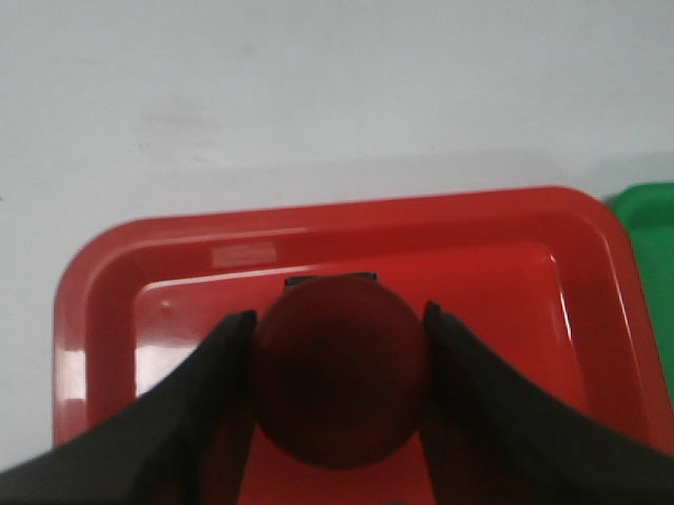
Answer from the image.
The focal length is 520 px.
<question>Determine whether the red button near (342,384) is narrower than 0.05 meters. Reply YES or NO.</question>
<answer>YES</answer>
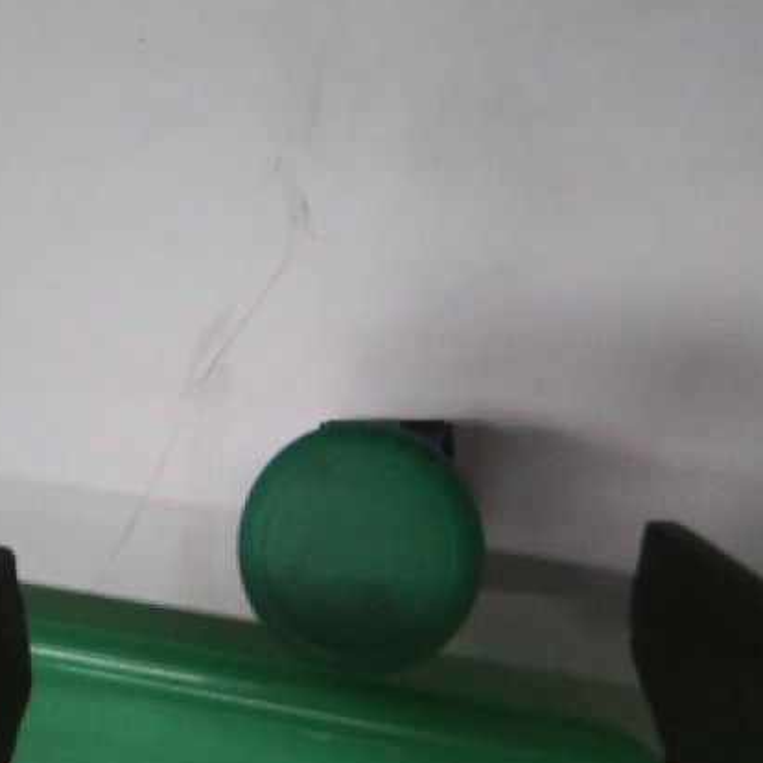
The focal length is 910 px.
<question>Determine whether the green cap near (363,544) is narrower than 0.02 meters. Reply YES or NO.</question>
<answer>NO</answer>
